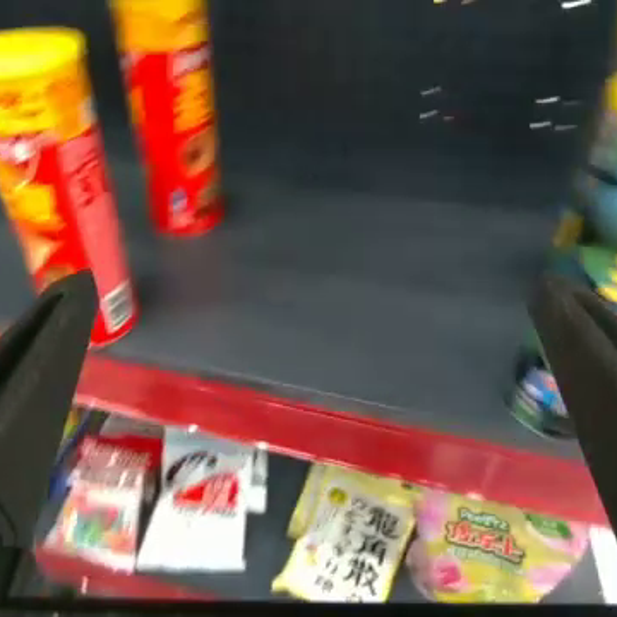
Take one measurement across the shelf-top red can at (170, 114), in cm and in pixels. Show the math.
True size ≈ 6.9 cm
Endpoints: (132, 121), (213, 107)
Apparent size = √((213 - 132)² + (121 - 107)²) = 82 px
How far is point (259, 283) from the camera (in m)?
0.478
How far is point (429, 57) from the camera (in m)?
0.516
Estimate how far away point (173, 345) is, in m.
0.422
